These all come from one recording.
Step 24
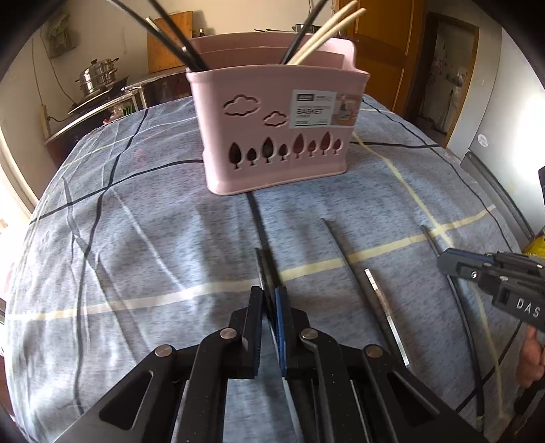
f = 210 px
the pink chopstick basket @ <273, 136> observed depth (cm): 15.6
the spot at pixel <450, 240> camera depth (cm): 15.3
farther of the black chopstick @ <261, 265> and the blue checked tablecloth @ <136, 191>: blue checked tablecloth
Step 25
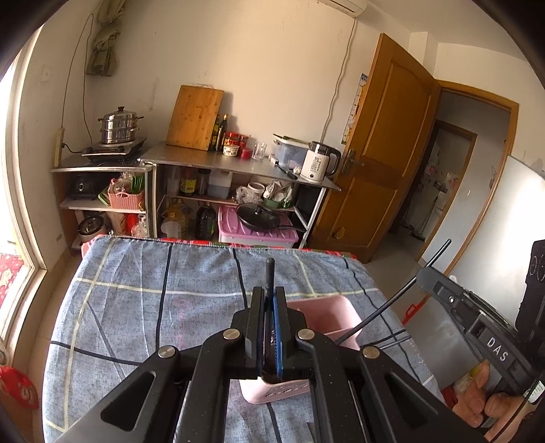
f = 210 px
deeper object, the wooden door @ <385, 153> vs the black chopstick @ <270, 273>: wooden door
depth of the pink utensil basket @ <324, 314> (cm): 29.2
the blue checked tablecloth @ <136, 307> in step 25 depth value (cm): 31.7
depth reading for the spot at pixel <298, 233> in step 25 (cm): 152.3
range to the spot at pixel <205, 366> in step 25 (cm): 6.1
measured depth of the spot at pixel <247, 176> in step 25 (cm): 159.5
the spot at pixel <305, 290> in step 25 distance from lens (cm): 48.2
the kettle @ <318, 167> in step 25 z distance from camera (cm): 117.5
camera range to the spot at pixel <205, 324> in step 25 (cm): 33.9
